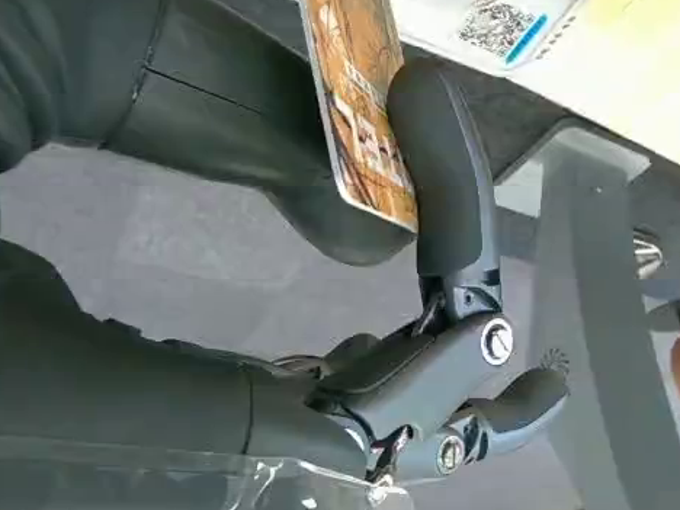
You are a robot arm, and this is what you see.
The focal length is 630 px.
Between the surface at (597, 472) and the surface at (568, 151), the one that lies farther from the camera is the surface at (568, 151).
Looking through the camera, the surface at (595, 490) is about 106.1cm away.
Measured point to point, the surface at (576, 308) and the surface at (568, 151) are 40.2cm apart.
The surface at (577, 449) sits 111.9cm from the camera.
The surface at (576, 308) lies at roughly 120.8cm from the camera.
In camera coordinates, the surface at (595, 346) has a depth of 116.9cm.
